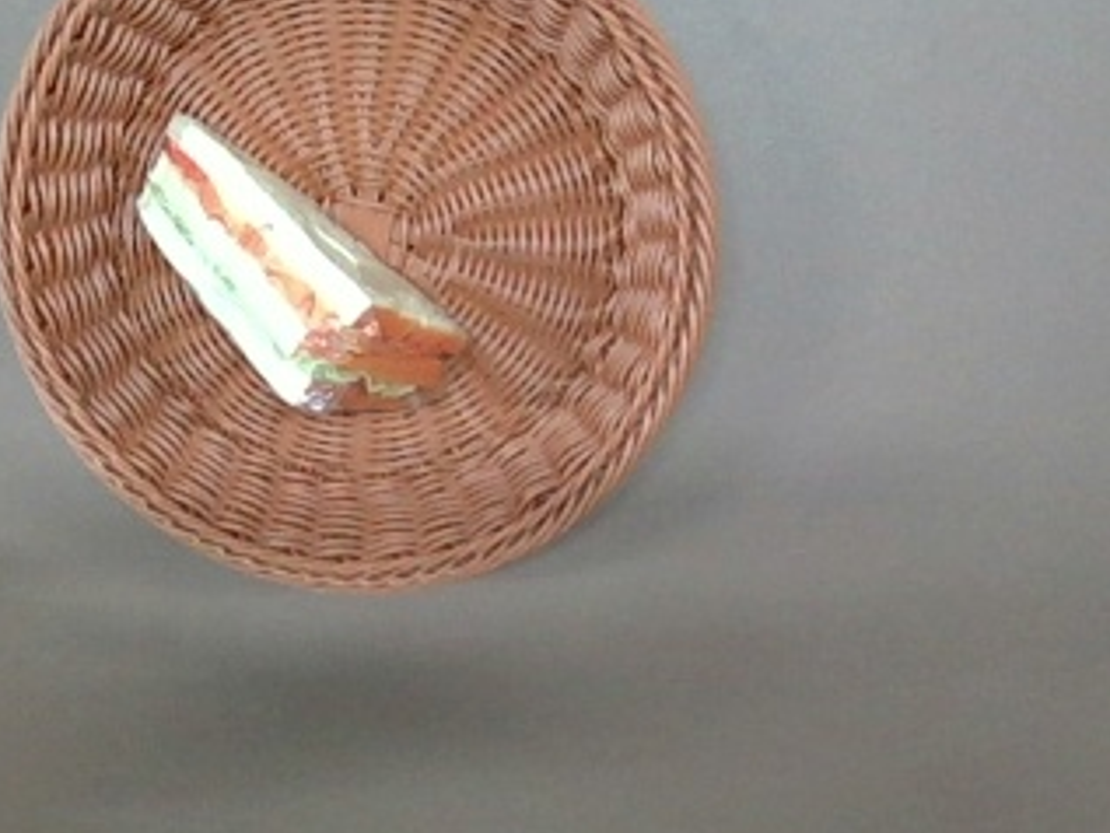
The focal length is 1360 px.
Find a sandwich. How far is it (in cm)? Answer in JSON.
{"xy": [299, 274], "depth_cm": 49.5}
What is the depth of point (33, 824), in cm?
66.6
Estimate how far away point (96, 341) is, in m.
0.582
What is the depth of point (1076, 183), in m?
0.592
